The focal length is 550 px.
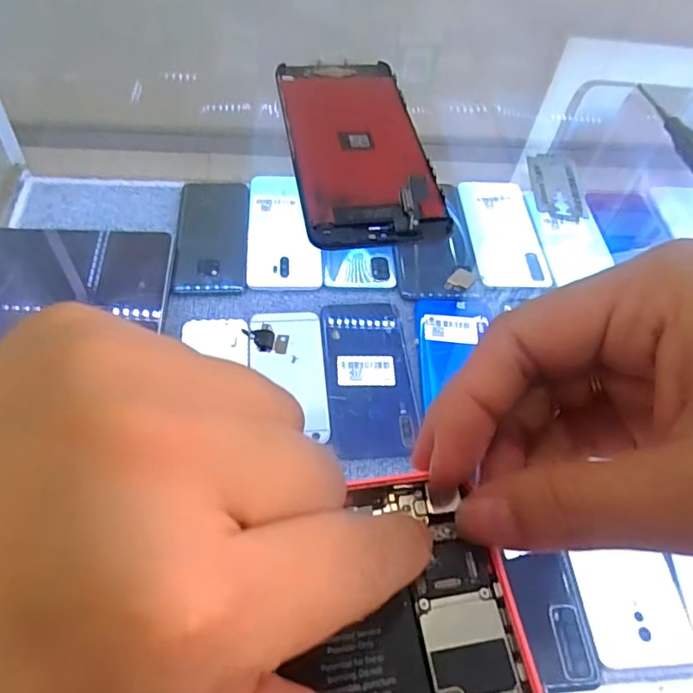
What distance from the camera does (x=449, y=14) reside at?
4.358 ft

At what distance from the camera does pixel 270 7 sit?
1.185 metres

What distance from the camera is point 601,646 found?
0.380m

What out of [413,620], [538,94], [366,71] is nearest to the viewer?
[413,620]

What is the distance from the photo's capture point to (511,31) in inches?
53.80

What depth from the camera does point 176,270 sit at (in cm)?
53.4

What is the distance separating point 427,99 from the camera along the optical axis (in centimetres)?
144.8

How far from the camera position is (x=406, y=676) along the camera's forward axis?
4.82 inches

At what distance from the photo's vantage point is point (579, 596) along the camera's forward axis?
39.3 cm

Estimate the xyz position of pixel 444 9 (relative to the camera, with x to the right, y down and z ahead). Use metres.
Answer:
(0.233, -0.804, 1.323)

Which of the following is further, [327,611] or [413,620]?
[413,620]

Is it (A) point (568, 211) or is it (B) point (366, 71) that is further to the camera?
(A) point (568, 211)

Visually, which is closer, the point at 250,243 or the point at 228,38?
the point at 250,243

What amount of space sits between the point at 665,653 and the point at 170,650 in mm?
429

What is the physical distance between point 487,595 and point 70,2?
42.62 inches

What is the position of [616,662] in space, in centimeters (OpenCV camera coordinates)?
(18.3, 21.4, 37.4)

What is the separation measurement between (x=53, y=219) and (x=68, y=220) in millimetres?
14

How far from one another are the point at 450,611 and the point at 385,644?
17 mm

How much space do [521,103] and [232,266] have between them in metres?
1.227

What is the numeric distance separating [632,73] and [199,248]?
1.451m

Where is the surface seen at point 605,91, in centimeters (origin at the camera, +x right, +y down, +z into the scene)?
(69.0, -67.9, 147.6)

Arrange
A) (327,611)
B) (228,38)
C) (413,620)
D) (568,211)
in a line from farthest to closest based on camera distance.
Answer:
(228,38) → (568,211) → (413,620) → (327,611)

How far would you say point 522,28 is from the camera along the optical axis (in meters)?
1.365
